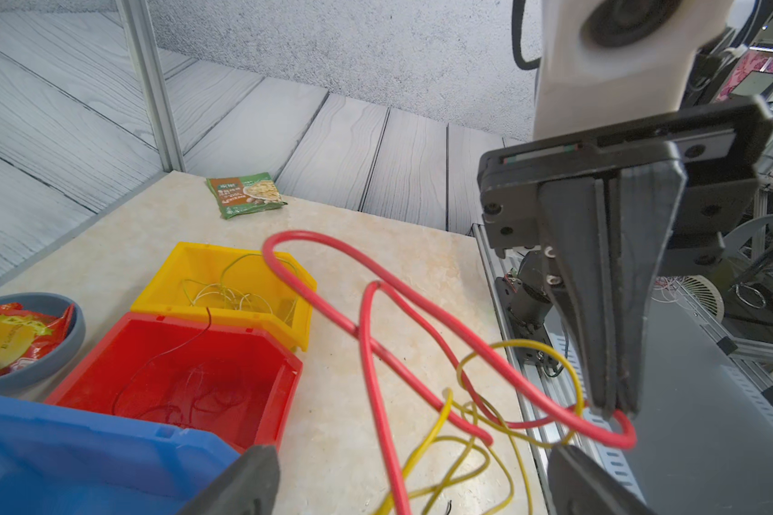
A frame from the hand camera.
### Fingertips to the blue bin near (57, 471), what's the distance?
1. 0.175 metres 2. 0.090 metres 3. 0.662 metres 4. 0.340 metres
4.

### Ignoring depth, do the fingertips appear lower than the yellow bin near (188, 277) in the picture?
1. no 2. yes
2.

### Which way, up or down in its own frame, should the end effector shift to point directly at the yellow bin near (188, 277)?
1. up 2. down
2.

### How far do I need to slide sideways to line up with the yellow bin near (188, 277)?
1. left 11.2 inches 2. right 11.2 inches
1.

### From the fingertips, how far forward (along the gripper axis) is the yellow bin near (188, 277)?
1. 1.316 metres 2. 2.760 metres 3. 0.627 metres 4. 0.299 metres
4.

